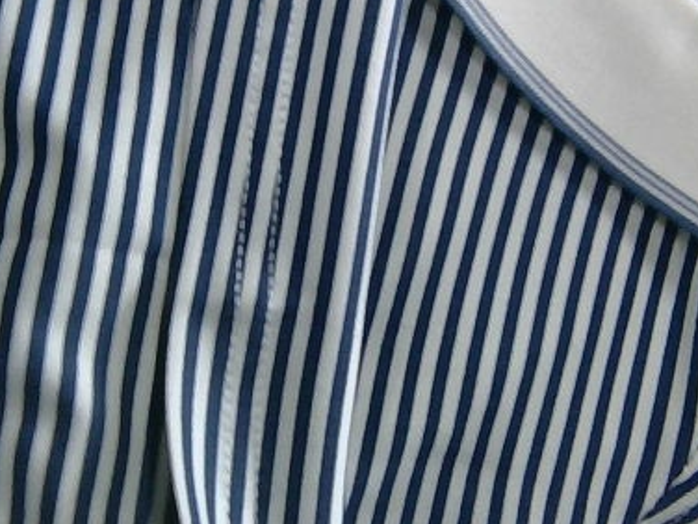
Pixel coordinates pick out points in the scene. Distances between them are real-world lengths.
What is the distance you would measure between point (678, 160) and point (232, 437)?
4.35 inches

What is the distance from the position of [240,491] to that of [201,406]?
0.061ft

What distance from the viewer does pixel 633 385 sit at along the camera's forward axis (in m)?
0.19

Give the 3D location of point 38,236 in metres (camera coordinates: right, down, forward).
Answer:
(-0.059, -0.005, 0.161)

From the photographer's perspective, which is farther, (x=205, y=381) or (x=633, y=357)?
(x=633, y=357)

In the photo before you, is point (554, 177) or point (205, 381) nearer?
point (205, 381)

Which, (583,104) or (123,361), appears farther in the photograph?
(583,104)

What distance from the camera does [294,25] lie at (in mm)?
176

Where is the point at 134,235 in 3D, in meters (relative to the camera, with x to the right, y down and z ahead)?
(-0.042, -0.005, 0.166)

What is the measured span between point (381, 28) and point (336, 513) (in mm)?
98

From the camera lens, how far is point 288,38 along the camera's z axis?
0.579ft

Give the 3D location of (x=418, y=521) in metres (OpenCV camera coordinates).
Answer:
(0.014, 0.054, 0.181)

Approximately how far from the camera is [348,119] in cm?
17.4

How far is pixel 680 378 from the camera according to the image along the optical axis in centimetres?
18.7

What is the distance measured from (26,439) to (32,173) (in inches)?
1.98

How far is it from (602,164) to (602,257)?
20mm

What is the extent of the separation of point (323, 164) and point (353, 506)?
7.1cm

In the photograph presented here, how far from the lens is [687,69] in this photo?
188 mm

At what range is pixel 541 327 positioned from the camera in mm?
185

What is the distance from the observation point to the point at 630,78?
18.7 centimetres

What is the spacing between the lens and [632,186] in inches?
7.36
